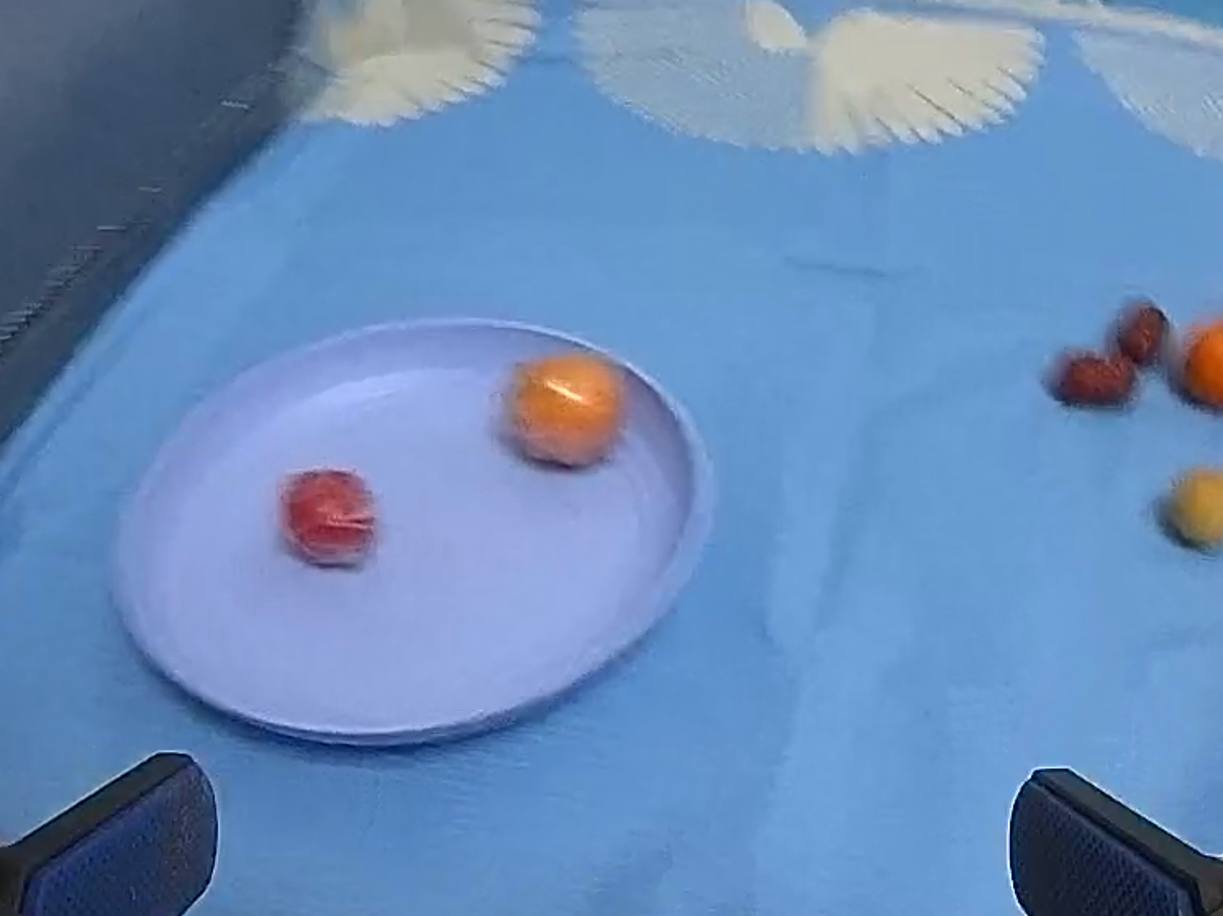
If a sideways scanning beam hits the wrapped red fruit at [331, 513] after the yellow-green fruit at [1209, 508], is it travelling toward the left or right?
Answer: Left
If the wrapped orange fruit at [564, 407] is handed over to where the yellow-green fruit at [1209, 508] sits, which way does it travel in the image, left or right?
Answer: Right
